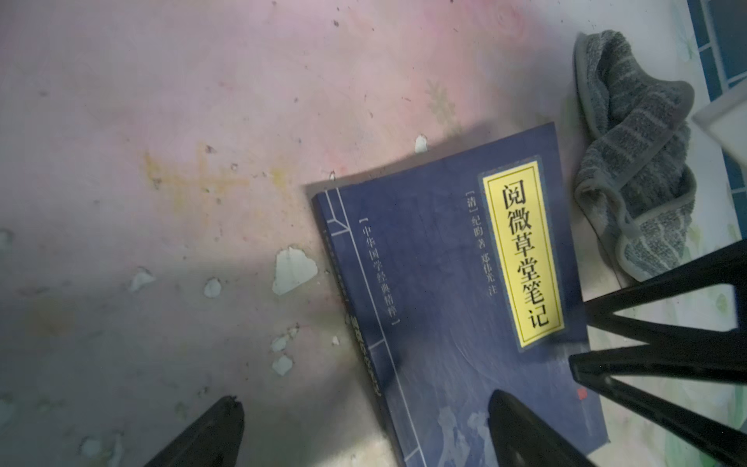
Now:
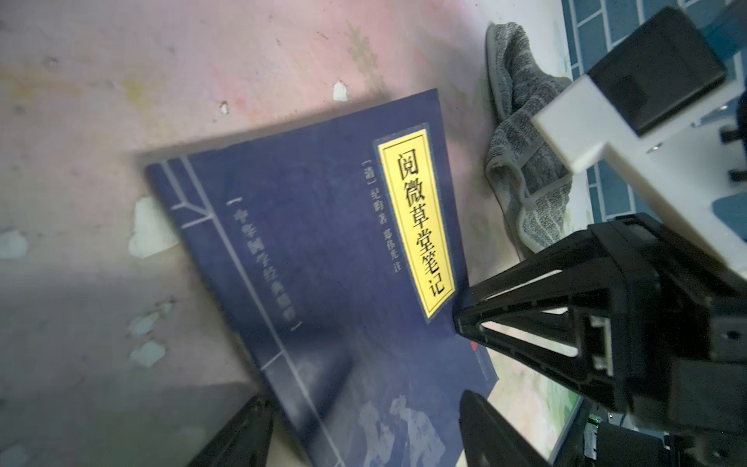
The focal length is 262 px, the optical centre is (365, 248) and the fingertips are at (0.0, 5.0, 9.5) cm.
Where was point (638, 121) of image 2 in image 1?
out of view
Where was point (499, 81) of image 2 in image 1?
[591, 96]
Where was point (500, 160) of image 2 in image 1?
[592, 183]
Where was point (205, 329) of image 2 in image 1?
[318, 349]
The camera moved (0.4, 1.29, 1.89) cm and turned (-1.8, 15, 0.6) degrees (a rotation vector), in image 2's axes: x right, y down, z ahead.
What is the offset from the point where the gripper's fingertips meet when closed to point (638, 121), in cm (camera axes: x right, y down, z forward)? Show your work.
Same point in image 1: out of view, so can't triangulate
Estimated depth ~ 9.2 cm
Right of the camera ~ 9.6 cm
Down from the camera ~ -4.2 cm
From the fingertips = (right, down, depth) - fingertips = (9.6, -4.2, 9.2) - (0.0, 5.0, 9.5) = (9.6, -9.2, -0.3) cm
Between the fingers? no
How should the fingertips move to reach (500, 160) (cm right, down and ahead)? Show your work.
Same point in image 1: (592, 183)
Lens distortion: small, but non-square pixels can throw off triangulation
Estimated depth ~ 20.2 cm
Right of the camera ~ 10.5 cm
Down from the camera ~ -6.4 cm
From the fingertips = (right, down, depth) - fingertips = (10.5, -6.4, 20.2) - (0.0, 5.0, 9.5) = (10.5, -11.4, 10.7) cm
Between the fingers? no
